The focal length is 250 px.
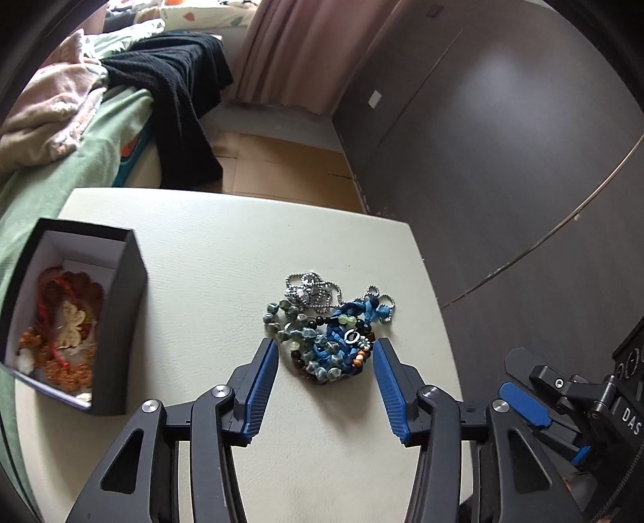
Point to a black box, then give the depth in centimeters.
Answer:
(125, 306), 11.9 centimeters

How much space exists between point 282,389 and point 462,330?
1.827ft

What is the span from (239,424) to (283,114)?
153.6 cm

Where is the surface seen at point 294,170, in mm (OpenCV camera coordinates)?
(-127, -465, 978)

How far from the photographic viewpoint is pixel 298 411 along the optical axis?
6.33 inches

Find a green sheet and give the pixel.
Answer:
(81, 161)

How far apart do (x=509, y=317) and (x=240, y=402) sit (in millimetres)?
580

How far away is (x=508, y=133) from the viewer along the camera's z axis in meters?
0.408

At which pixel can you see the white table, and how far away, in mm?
(201,241), 196 mm

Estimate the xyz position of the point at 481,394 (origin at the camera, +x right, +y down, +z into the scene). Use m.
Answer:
(0.388, 0.283, 0.472)

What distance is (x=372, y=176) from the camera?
976mm

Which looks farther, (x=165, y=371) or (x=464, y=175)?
(x=464, y=175)

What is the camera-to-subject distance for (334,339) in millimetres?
185

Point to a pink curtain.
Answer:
(298, 48)

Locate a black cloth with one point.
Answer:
(177,85)

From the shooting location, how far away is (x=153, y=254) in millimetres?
172

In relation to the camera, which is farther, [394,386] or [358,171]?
[358,171]

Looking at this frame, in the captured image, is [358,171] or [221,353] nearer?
[221,353]

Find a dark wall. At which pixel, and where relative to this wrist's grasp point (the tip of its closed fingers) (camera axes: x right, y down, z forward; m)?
(503, 141), offset (0.454, -0.384, 0.297)

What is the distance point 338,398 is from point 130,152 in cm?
55.7

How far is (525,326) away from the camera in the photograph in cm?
39.9

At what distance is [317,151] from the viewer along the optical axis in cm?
112.8

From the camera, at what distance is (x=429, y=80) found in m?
0.623
